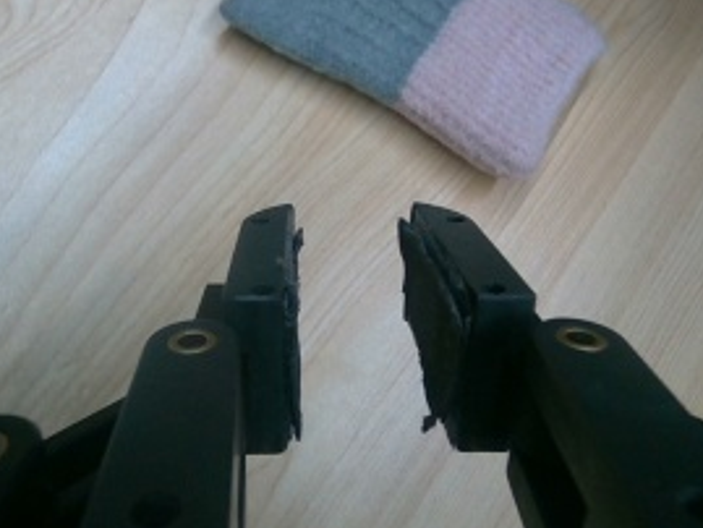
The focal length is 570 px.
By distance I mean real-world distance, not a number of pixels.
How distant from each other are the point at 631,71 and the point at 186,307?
0.662ft

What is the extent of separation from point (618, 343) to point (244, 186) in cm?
13.0

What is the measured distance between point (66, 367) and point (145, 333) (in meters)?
0.023

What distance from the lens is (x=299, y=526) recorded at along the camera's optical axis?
16.2 centimetres

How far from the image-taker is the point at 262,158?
18.4 cm

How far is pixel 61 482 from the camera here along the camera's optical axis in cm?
6.4

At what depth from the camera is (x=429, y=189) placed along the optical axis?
7.85 inches

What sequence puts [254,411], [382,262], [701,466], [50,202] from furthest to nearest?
[382,262] → [50,202] → [254,411] → [701,466]

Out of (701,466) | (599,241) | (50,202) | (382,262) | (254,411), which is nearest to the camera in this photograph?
(701,466)

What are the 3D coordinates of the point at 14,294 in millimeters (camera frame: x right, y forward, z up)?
(-95, 152, -8)

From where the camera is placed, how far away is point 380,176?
0.195 metres

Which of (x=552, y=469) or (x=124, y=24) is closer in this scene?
(x=552, y=469)

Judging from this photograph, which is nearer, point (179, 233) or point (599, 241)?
point (179, 233)

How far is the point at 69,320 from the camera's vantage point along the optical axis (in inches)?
6.11

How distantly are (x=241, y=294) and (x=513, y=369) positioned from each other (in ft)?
0.132

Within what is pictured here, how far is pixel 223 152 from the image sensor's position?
0.180m

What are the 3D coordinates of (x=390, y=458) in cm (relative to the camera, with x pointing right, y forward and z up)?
(1.2, 17.4, -5.9)

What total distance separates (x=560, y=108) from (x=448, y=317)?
0.155 metres

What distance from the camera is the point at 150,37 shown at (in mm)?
181

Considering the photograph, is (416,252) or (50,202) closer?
(416,252)

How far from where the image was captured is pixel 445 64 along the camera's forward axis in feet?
0.660

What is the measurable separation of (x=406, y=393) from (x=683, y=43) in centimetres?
19.9

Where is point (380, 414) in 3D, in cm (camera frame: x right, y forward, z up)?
(0.9, 17.6, -4.6)
